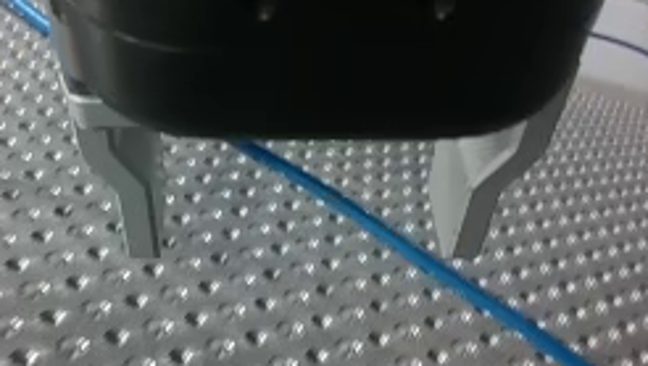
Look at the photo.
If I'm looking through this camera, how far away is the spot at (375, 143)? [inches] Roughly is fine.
The spot at (375, 143) sits about 17 in away.
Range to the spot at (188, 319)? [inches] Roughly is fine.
Somewhere near 10 in.
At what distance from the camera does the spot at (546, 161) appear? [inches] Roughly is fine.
Its depth is about 19 in.
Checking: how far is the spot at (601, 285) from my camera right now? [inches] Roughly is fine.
It's about 14 in away.
